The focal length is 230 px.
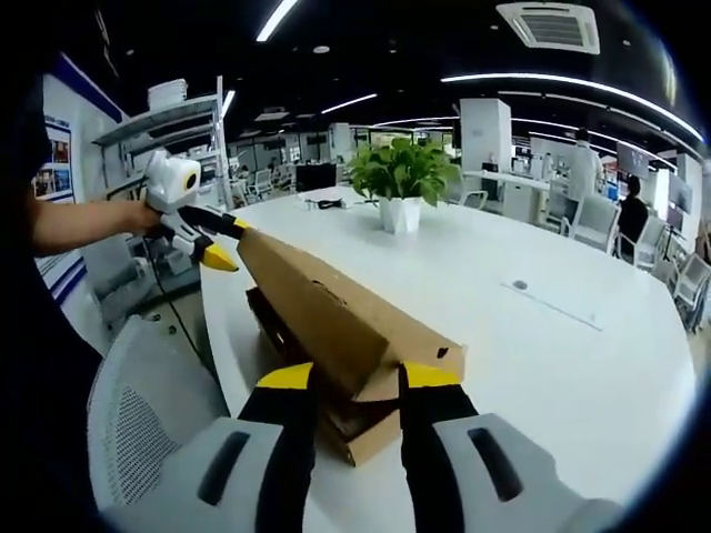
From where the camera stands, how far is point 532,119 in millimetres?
3982

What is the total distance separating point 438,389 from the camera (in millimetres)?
79

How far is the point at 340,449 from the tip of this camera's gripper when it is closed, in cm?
17.0

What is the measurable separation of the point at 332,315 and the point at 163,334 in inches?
82.13

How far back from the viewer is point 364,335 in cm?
12.6

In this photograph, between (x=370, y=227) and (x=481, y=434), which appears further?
(x=370, y=227)

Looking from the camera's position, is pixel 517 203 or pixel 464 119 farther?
pixel 464 119

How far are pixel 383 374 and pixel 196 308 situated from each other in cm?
222.0

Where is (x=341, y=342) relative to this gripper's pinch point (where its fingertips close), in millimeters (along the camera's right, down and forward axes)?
(-20, -9, 4)

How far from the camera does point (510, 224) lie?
2.755ft

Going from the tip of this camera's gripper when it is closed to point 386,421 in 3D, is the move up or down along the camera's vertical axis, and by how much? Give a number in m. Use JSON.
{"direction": "down", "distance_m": 0.077}

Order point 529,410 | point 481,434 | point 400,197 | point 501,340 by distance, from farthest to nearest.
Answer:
point 400,197
point 501,340
point 529,410
point 481,434

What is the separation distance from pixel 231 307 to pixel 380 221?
65.3 centimetres

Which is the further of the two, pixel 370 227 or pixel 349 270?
pixel 370 227

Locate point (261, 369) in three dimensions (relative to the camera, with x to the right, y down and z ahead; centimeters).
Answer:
(-14.7, 16.5, 31.4)

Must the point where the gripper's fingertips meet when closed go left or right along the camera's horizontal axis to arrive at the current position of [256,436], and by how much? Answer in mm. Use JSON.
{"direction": "left", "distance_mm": 42}

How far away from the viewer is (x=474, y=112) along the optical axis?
14.238 ft

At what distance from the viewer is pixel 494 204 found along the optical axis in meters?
4.099

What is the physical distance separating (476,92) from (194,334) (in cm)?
675.0

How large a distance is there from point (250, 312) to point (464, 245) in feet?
2.043

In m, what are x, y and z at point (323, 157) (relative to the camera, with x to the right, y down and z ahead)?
(-0.998, -3.209, 6.562)

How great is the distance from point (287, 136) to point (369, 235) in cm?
687.5

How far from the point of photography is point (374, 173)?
0.717 meters

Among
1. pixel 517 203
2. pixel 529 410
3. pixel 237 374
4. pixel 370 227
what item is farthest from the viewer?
pixel 517 203

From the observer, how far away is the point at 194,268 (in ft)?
6.794

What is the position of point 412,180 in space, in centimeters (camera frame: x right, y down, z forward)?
(17.4, -25.7, 68.5)

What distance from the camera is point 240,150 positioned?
5754 millimetres
